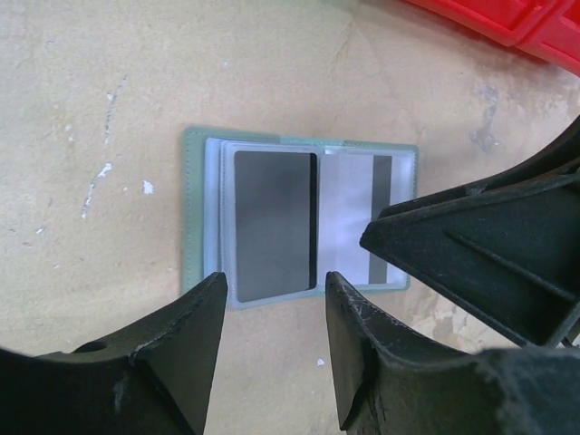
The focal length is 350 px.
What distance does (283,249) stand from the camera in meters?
0.22

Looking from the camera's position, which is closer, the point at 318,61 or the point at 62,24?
the point at 62,24

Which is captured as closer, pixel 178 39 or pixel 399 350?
pixel 399 350

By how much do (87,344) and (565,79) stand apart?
1.448 ft

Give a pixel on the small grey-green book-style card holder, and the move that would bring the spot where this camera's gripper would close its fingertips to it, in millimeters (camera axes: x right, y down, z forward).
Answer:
[195,217], offset (-48, -26, 51)

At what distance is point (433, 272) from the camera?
0.486 feet

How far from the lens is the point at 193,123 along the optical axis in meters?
0.19

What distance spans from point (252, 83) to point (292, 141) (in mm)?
41

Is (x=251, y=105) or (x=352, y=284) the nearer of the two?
(x=251, y=105)

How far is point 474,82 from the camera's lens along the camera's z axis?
287 millimetres

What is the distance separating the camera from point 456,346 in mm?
314

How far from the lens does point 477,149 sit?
297 mm

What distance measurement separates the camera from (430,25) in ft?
0.86

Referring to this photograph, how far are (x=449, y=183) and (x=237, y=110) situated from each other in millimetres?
183

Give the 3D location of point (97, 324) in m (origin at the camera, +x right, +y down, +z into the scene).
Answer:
(-0.104, 0.055, 0.183)

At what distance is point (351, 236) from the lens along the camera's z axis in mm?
234

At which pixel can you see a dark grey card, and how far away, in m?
(272, 222), 0.210 m

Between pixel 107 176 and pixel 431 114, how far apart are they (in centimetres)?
22.9

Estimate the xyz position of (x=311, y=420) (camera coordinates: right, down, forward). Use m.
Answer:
(0.012, 0.144, 0.252)
